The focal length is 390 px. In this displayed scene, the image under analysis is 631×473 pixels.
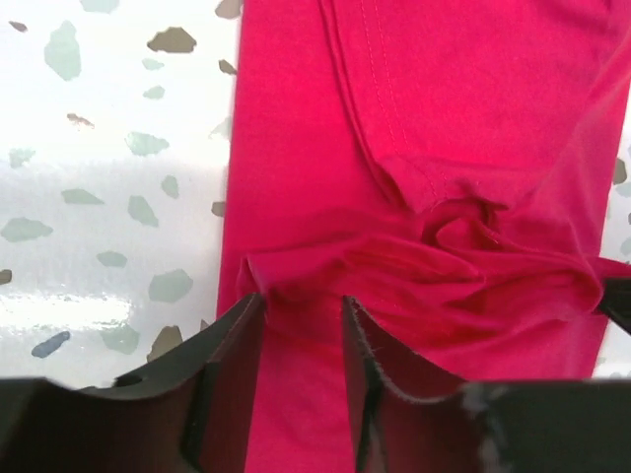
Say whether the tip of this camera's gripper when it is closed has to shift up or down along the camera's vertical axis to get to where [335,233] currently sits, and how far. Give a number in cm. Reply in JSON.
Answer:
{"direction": "up", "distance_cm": 2.8}

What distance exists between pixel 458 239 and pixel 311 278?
0.080 m

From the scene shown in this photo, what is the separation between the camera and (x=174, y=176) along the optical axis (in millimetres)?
168

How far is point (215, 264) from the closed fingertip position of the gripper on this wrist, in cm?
5.3

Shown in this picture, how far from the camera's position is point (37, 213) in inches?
6.12

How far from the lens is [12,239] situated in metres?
0.154

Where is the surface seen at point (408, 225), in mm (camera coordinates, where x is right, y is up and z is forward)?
(43, 7, 191)

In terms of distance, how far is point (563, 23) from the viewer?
0.202 meters

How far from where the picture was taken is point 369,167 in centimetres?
18.4

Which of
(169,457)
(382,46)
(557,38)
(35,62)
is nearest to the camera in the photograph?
(169,457)

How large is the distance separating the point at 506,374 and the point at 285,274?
139 millimetres

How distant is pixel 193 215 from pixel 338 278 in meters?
0.072

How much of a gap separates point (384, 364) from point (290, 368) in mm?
112

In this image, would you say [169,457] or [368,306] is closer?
[169,457]

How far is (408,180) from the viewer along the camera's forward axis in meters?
0.171

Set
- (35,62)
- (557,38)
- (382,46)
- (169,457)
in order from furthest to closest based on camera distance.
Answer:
(557,38), (382,46), (35,62), (169,457)

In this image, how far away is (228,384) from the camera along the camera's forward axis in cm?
8.9

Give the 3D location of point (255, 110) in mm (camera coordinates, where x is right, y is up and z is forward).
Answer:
(-29, 57, 170)

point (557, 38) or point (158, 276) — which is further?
point (557, 38)

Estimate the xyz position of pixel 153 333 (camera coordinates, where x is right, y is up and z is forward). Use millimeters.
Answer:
(-77, -43, 175)

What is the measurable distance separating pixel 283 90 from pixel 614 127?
199 mm

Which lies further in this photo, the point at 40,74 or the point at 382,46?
the point at 382,46

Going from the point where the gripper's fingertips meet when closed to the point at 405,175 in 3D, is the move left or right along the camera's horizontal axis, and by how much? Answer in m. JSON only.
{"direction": "right", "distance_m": 0.046}

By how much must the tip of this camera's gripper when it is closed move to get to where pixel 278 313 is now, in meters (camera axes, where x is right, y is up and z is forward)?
(-0.012, -0.010, 0.030)

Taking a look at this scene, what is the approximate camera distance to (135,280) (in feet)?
0.556

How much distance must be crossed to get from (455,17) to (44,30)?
18.2cm

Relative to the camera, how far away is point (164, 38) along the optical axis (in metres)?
0.160
